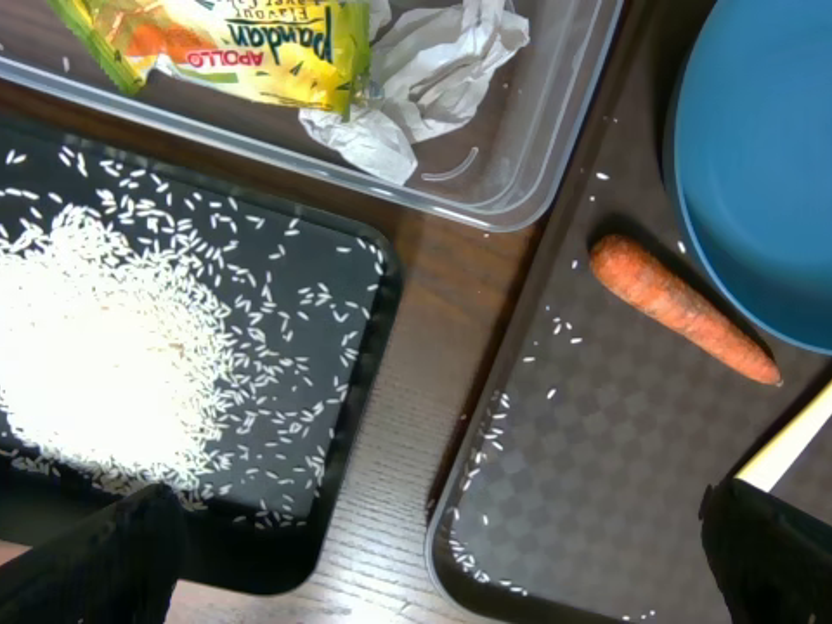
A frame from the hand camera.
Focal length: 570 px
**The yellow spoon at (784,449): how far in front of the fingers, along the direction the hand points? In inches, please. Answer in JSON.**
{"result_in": 7.0}

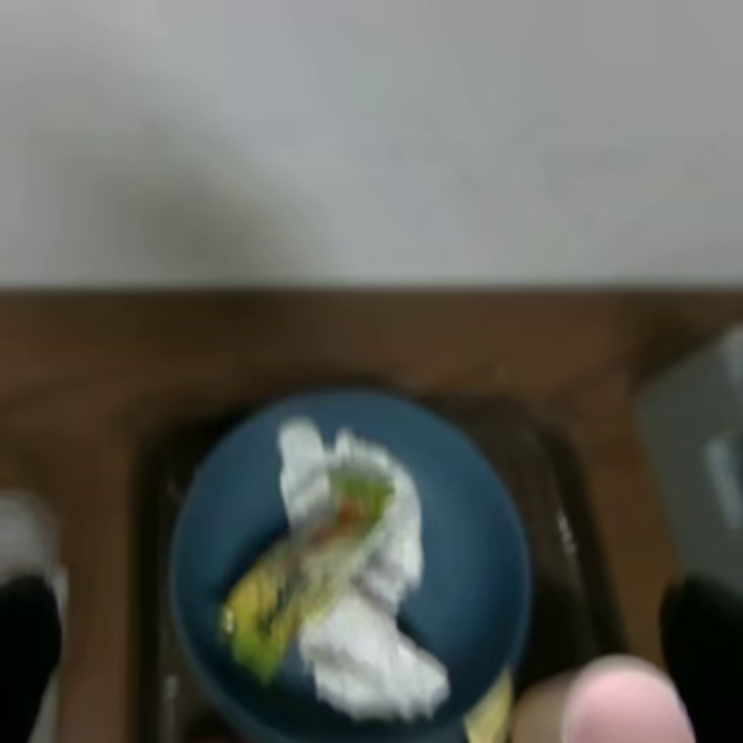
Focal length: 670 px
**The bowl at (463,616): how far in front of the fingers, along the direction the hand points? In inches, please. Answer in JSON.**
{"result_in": 9.0}

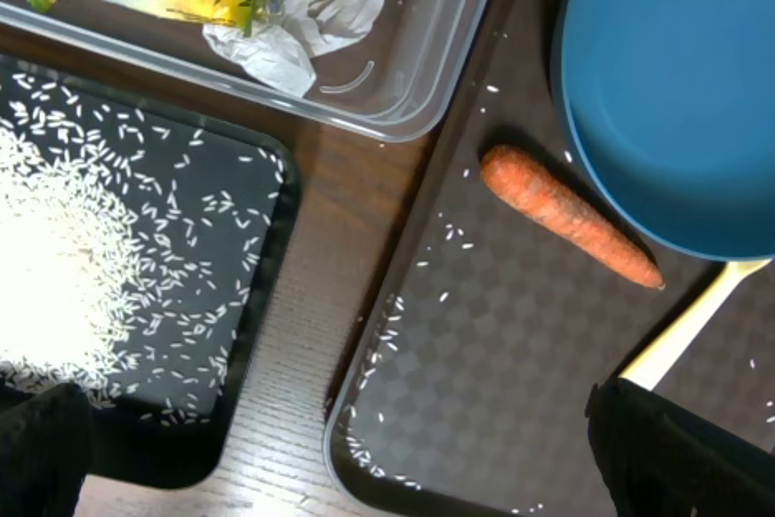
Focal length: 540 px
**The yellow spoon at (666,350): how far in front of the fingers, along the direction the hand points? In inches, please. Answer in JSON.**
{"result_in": 7.0}

